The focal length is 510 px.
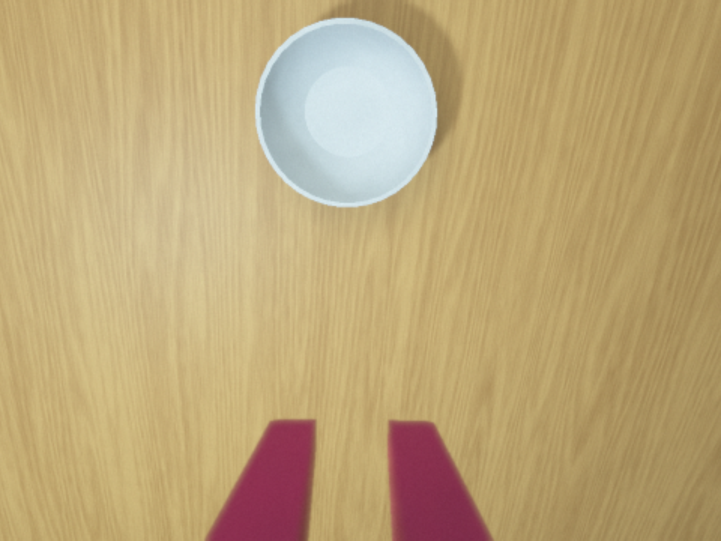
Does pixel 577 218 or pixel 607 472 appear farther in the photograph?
pixel 607 472

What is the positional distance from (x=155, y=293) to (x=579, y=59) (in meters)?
0.37

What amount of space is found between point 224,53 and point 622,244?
33.5 cm

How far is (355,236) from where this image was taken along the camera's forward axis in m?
0.41

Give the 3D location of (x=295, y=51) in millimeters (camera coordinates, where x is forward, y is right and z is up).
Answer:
(326, -42, 140)

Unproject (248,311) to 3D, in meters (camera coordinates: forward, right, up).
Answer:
(0.433, -0.095, -0.035)

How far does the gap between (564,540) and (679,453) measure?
5.90 inches

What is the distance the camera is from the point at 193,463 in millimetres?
497

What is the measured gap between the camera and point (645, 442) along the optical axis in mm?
482

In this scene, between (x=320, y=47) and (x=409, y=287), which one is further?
(x=409, y=287)

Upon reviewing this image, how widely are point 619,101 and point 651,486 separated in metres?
0.38

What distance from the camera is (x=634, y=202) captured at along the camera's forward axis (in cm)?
39.3

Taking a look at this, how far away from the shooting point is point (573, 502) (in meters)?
0.51

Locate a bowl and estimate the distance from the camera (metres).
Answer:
(346, 111), 0.365 metres

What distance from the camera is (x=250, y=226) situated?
403 millimetres

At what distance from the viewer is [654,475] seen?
498 mm

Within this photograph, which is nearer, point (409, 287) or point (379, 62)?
point (379, 62)

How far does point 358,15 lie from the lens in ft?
1.13
